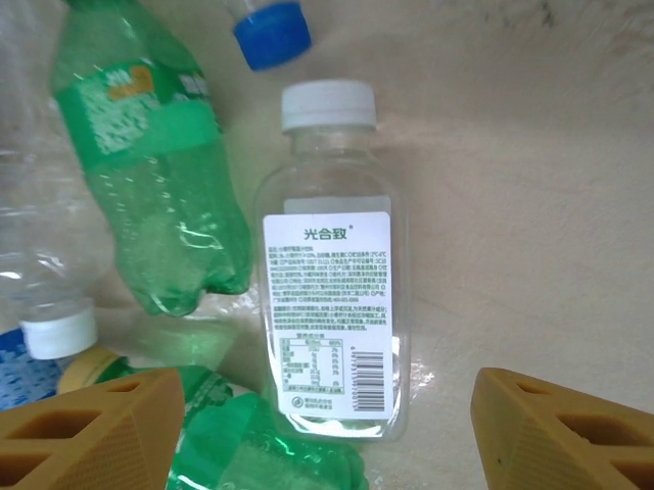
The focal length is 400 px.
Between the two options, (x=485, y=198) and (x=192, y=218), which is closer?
(x=192, y=218)

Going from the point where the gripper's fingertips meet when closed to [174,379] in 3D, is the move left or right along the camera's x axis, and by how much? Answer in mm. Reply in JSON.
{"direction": "left", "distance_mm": 35}

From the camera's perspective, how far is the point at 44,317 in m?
0.192

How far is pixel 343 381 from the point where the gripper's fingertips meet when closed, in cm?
8.6

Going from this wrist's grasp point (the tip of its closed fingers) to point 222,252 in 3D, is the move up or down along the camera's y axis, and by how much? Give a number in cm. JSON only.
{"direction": "up", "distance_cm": 3.0}

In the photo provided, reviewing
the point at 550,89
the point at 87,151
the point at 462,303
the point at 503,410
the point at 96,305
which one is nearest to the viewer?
the point at 503,410

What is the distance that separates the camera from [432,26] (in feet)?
0.593

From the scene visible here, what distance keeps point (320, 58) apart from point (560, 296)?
164 millimetres

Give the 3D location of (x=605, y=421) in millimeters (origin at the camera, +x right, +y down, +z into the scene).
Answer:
(49, 31, 70)

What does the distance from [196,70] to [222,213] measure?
64 mm

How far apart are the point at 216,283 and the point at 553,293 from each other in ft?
0.526

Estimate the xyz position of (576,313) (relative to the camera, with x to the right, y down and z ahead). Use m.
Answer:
(0.124, 0.035, 0.196)

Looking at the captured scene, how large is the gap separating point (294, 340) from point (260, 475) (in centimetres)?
6.6

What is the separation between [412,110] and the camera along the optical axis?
189 millimetres

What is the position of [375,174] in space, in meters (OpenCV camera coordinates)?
(0.021, -0.029, 0.168)

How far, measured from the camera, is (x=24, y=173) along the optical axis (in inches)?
6.69

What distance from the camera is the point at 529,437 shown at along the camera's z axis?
69 mm

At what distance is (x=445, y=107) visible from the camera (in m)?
0.187

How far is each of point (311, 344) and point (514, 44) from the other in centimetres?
16.0

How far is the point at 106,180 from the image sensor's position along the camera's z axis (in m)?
0.156

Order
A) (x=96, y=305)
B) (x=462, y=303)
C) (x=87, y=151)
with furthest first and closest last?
(x=96, y=305) → (x=462, y=303) → (x=87, y=151)

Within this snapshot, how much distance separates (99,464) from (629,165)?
0.220m

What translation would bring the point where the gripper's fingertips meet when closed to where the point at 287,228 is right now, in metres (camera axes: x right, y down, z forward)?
(-0.016, -0.040, 0.071)

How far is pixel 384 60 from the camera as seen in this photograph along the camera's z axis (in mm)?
187

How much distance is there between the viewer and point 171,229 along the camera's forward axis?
161 mm

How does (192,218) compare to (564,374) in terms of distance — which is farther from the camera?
(564,374)

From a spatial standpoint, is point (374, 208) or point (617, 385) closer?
point (374, 208)
